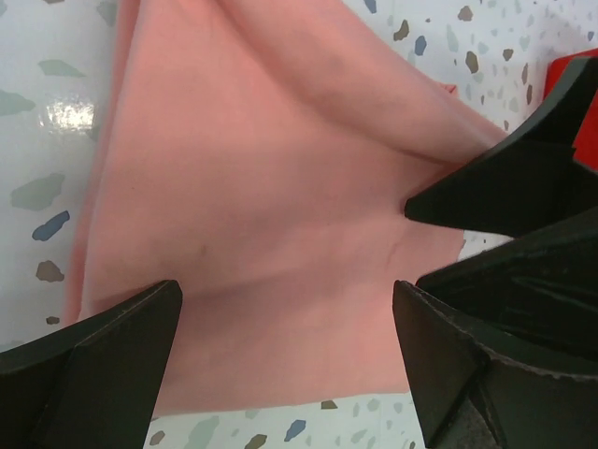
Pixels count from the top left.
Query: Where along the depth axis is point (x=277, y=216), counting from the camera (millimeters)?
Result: 185 mm
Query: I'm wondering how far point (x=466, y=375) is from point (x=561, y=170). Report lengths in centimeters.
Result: 16.6 cm
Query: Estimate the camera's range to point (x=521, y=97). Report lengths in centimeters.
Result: 36.8 cm
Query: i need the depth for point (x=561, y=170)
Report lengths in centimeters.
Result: 19.6 cm
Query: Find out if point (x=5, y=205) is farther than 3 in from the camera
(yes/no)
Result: yes
